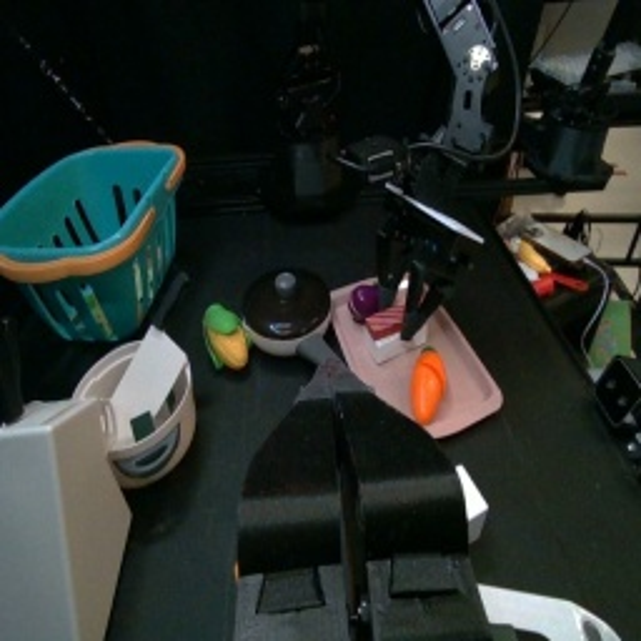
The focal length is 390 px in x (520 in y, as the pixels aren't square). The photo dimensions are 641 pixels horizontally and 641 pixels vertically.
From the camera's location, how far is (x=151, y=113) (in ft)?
2.785

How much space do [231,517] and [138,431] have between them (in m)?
0.111

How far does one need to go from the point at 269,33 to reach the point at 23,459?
0.736 meters

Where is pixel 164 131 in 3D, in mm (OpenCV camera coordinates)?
(-351, -320, 867)

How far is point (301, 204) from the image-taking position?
0.746 m

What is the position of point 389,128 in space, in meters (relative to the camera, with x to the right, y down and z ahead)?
(0.155, -0.336, 0.900)

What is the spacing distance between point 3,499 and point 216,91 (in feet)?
2.388

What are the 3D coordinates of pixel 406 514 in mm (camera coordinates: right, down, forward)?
(14, 23, 64)

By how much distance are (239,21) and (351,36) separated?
9.04 inches

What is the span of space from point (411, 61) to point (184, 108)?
1.633 ft

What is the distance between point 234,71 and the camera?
82.1 centimetres

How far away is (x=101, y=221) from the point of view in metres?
0.673

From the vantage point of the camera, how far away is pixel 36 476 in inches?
11.05

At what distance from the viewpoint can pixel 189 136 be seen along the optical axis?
0.877m

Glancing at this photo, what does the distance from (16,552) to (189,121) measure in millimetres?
744

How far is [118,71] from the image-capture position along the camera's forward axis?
80.7 cm

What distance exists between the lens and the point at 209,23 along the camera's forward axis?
2.558 feet

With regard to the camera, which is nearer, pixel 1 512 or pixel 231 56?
pixel 1 512

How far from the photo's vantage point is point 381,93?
0.863m
